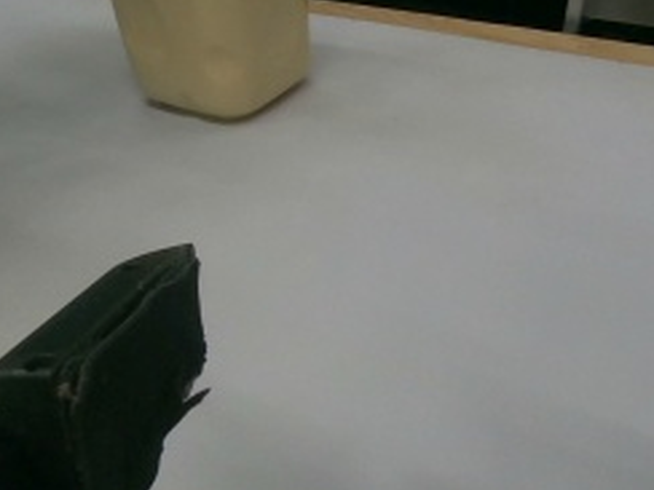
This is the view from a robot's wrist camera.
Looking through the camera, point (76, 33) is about 45.5 centimetres away.
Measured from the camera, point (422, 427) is 16.7 centimetres away.
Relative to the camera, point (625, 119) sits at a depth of 30.1 centimetres.
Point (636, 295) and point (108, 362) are 18.9 centimetres apart.
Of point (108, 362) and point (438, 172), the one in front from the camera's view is point (108, 362).
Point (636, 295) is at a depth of 19.9 centimetres.
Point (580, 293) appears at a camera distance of 20.3 centimetres.
